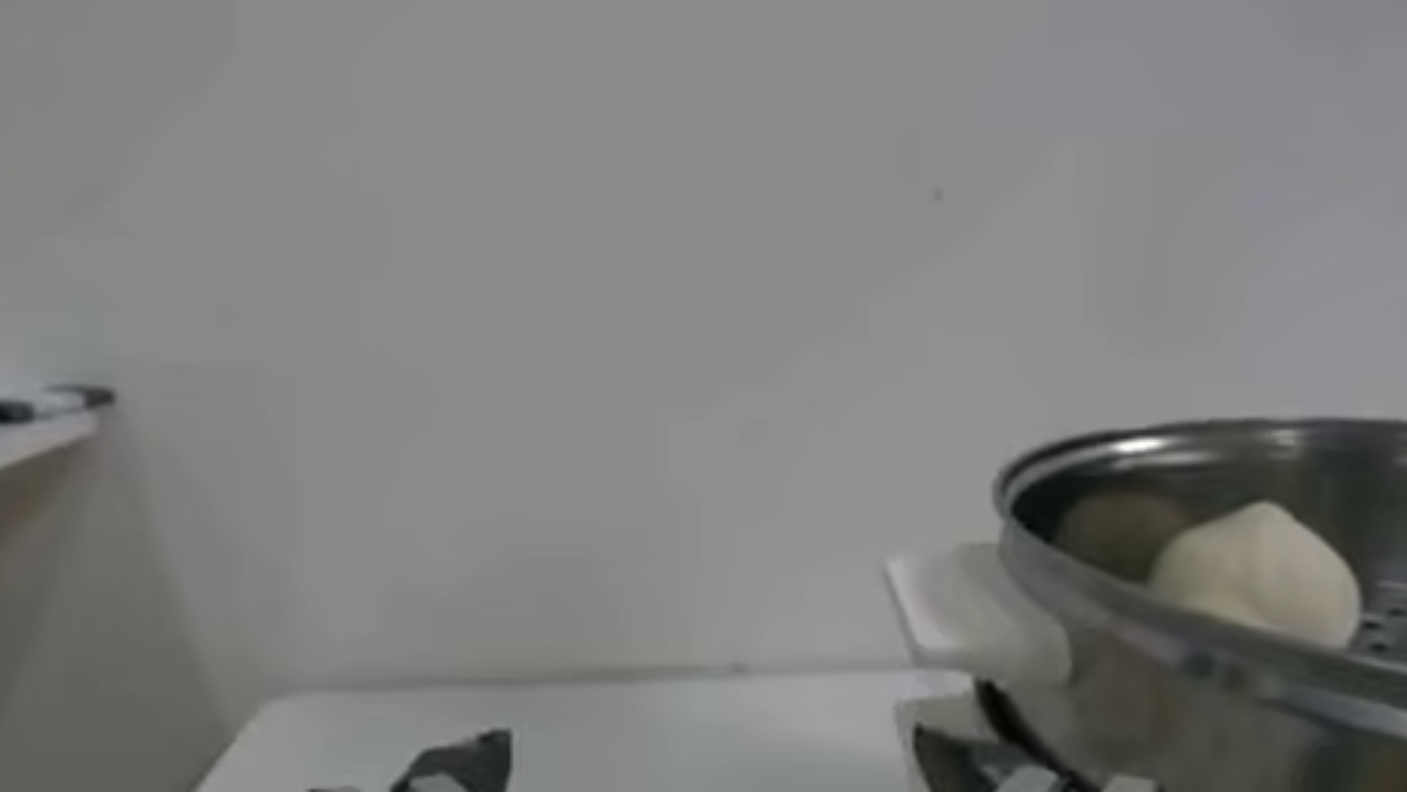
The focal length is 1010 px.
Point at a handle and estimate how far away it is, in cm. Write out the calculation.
Position in the image: (978, 630)
Opposite edges: (905, 632), (1038, 609)
Size in pixels = √((1038 − 905)² + (632 − 609)²) = 135 px
Actual size ≈ 4.1 cm
Distance = focal length × actual size / size in pixels = 1010 × 4.1 / 135 = 30.7 cm
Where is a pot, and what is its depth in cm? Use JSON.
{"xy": [1396, 772], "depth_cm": 22.0}
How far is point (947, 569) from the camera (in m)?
0.35
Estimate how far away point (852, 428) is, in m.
0.68
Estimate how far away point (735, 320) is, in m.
0.65
